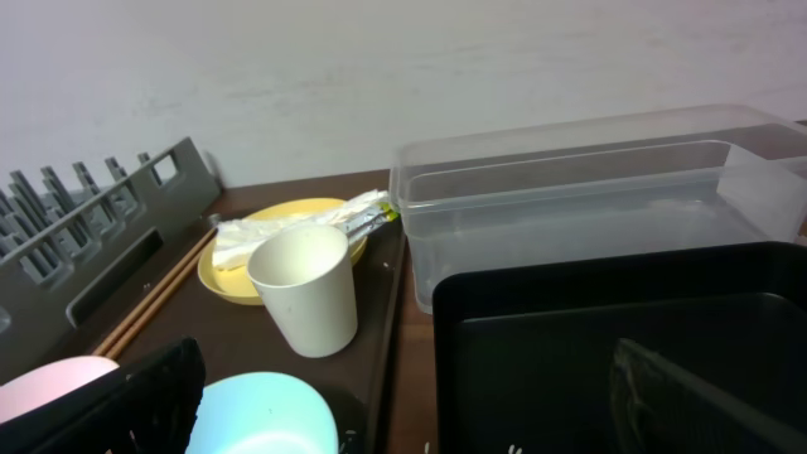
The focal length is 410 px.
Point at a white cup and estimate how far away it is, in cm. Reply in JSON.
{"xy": [307, 289], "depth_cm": 26.9}
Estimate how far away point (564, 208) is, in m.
0.29
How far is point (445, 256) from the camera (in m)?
0.32
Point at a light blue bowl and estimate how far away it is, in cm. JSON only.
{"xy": [257, 416], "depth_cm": 25.4}
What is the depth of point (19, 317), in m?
0.34
